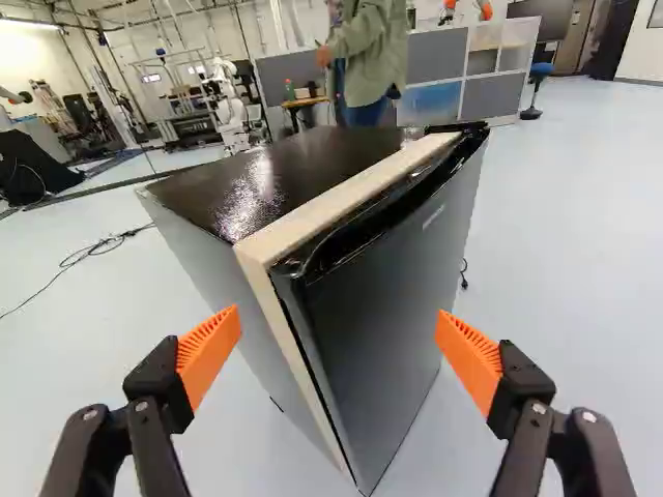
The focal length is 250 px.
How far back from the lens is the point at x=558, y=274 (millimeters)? 1185 millimeters
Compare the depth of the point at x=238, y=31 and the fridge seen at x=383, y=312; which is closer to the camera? the fridge seen at x=383, y=312
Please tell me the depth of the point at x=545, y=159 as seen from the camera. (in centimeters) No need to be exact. 231 centimeters
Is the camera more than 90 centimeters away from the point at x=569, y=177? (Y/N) Y
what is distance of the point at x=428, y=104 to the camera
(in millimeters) 3288 millimeters
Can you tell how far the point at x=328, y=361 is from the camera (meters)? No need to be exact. 0.26 meters
